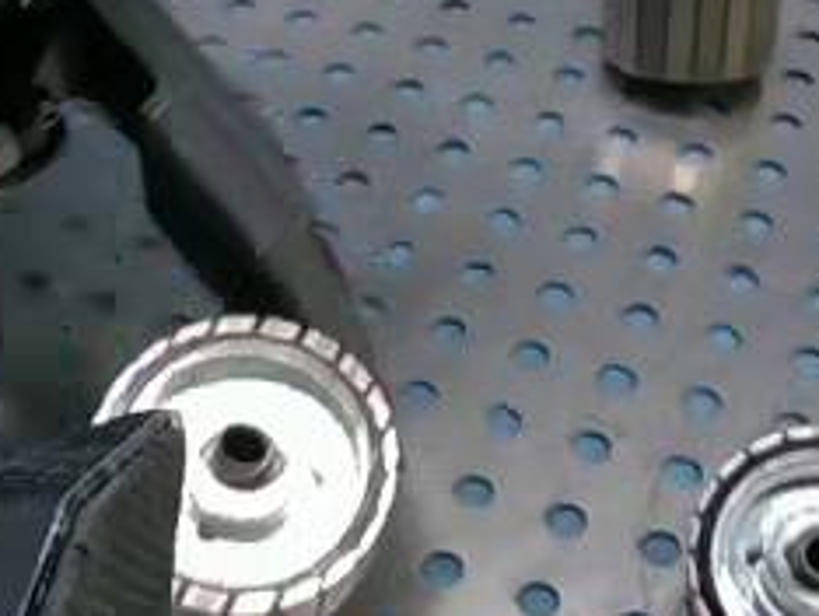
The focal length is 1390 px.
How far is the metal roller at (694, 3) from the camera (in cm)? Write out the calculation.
True size ≈ 3.5 cm
Opposite edges: (603, 3), (778, 3)
Size in pixels = 778 - 603 = 175 px
Depth = focal length * true size / size in pixels = 1390 * 3.5 / 175 = 27.8 cm
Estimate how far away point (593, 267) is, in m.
0.264
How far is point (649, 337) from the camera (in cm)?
25.2
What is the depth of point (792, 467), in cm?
19.7
